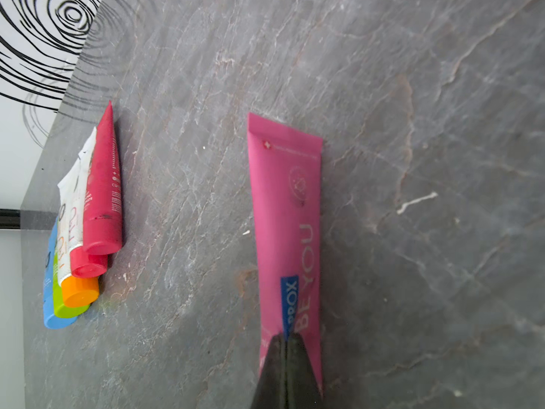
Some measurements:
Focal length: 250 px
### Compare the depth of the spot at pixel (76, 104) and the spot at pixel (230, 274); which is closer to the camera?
The spot at pixel (230, 274)

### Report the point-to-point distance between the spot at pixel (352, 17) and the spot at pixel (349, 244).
Approx. 10.4 centimetres

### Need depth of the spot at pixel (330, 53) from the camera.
Approx. 12.7 centimetres

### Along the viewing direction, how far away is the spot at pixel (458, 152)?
Approx. 9.0 centimetres

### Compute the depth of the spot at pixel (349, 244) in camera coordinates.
Approx. 11.2 centimetres

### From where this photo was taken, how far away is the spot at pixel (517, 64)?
Approx. 8.2 centimetres

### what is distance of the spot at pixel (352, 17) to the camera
Approx. 12.2 centimetres

